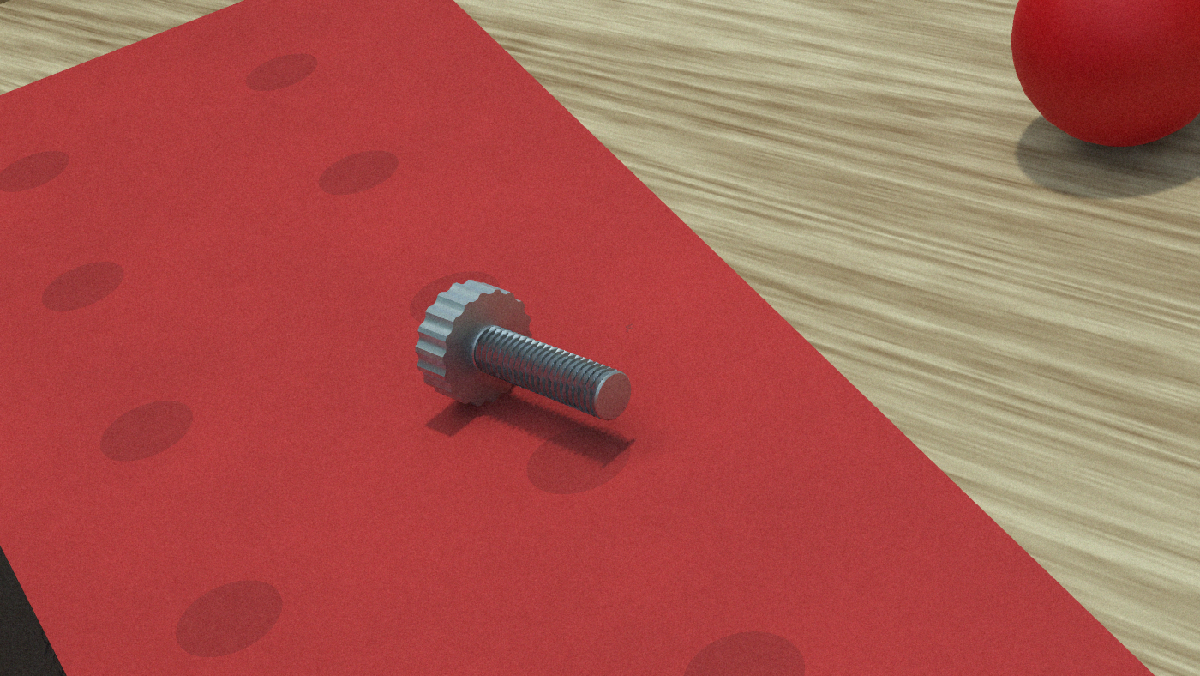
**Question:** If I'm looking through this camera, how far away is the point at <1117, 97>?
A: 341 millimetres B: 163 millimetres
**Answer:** A

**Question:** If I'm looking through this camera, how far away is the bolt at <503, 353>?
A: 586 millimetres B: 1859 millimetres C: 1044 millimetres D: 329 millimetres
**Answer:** D

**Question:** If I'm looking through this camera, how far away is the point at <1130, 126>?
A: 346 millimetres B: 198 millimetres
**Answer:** A

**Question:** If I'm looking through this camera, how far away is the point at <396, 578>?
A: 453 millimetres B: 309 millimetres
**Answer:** B

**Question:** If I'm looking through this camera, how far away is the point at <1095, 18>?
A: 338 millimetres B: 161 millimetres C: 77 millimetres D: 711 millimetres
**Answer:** A

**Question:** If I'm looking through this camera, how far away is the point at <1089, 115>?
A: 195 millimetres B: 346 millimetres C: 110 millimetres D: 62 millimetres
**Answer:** B

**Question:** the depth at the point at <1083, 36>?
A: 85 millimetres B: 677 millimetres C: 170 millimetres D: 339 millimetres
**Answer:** D

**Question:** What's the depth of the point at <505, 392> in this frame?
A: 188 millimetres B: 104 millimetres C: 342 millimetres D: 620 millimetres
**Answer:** C

